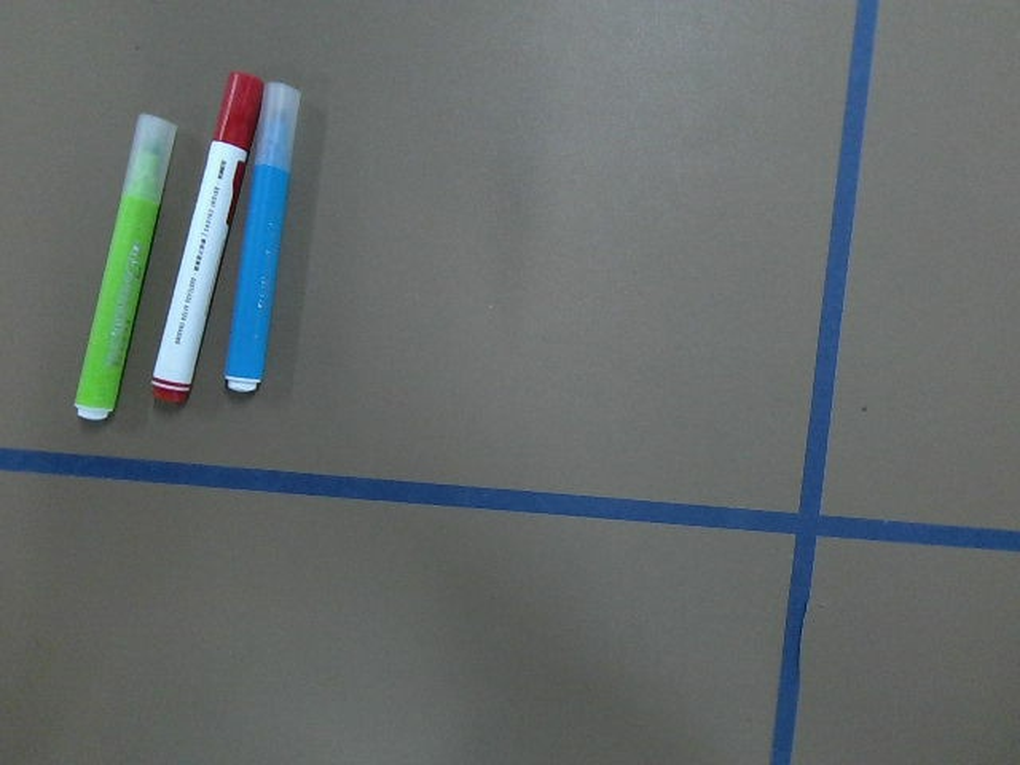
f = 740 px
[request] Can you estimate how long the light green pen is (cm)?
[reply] 13.5
